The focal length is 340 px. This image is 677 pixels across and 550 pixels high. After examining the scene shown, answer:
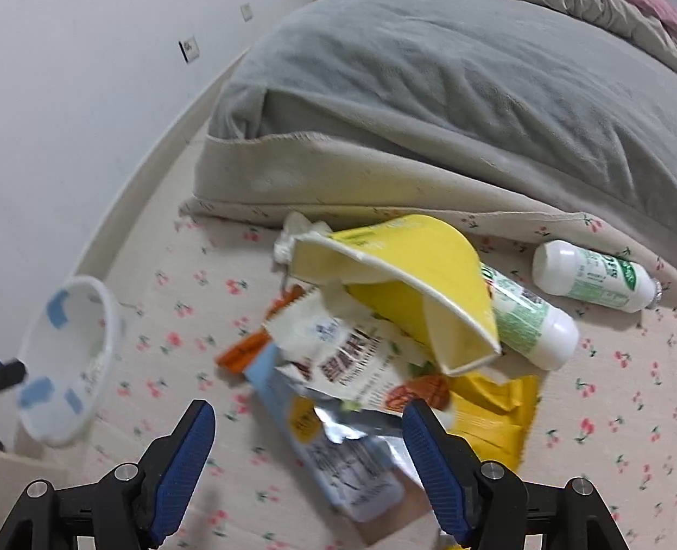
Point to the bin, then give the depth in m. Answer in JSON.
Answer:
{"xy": [69, 361], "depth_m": 0.317}

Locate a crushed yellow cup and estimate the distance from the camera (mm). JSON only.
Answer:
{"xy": [416, 274], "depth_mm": 133}

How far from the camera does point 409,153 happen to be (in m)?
0.198

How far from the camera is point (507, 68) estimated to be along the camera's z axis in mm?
180

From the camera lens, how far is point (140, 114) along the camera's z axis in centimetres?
74.3

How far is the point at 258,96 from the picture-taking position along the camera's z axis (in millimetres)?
190

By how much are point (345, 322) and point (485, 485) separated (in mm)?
108

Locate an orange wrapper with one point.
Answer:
[248, 350]

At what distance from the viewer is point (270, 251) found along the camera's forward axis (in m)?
0.251

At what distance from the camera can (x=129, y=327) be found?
9.10 inches

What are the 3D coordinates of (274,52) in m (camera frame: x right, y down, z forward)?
(-0.040, -0.158, 0.194)

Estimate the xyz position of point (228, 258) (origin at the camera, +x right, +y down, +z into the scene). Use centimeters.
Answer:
(-8.6, -1.5, 25.5)

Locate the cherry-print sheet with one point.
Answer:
[633, 426]

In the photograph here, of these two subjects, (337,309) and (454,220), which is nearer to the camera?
(337,309)

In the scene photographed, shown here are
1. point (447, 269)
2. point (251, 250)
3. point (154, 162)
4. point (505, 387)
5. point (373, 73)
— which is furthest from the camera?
point (154, 162)

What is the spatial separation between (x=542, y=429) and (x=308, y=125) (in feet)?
0.778

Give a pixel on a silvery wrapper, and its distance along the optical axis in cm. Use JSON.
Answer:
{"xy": [351, 426], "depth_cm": 13.6}

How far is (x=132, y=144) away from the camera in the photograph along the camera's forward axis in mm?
738

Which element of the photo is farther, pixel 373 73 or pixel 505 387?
pixel 373 73

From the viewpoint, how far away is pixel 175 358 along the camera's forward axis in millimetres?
215

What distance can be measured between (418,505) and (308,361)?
82 mm

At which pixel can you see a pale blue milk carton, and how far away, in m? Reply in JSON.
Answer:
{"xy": [362, 491], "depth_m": 0.128}

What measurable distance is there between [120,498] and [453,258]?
0.515ft
